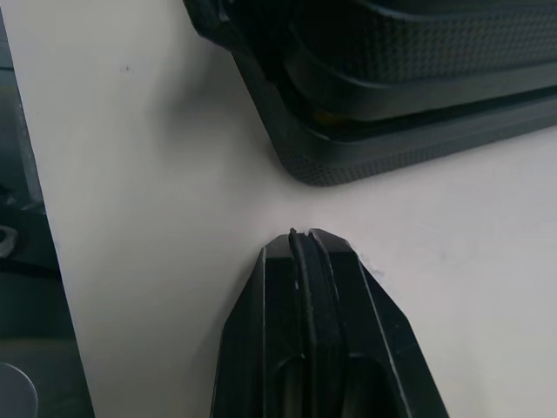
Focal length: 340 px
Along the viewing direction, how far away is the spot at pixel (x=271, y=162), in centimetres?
The camera is 10.8 cm from the spot at pixel (x=271, y=162).
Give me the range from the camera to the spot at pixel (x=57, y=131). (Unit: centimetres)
10.9 cm.
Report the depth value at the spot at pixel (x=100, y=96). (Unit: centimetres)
Close to 11.5 cm.
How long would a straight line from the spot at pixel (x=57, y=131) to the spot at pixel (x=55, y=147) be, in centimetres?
My estimate is 0.6 cm.
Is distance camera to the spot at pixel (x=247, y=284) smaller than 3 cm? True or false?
False
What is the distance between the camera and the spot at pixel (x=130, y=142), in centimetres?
Roughly 10.8 cm.
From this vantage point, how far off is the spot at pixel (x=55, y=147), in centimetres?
10.7 cm.
